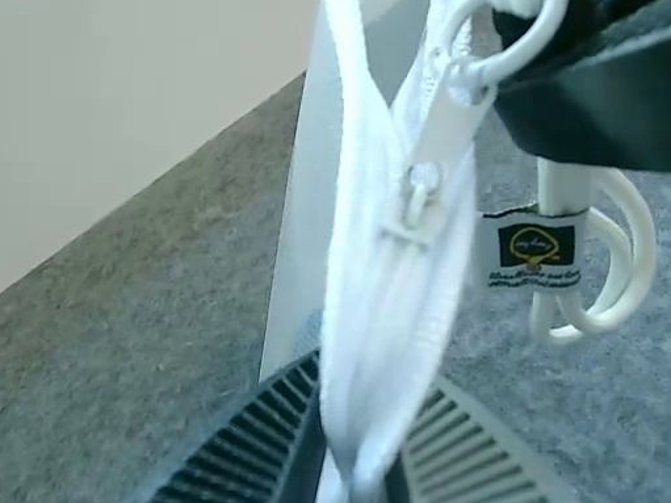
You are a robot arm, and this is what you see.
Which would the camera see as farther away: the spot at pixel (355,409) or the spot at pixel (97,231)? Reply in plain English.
The more distant is the spot at pixel (97,231).

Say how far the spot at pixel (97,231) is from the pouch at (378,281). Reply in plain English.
It's about 19.0 inches.

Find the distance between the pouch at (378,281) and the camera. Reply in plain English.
About 4.0 inches from the camera.

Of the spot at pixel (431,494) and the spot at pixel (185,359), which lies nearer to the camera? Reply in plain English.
The spot at pixel (431,494) is the nearer one.

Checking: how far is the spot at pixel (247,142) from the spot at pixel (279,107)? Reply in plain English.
I get 2.0 inches.

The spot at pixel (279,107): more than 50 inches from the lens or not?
no

